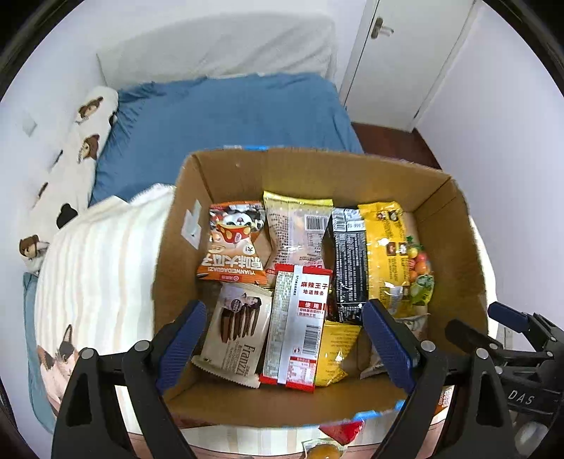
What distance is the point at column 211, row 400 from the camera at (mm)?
149 mm
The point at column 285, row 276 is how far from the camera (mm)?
224 mm
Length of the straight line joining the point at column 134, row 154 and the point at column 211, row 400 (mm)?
979 mm
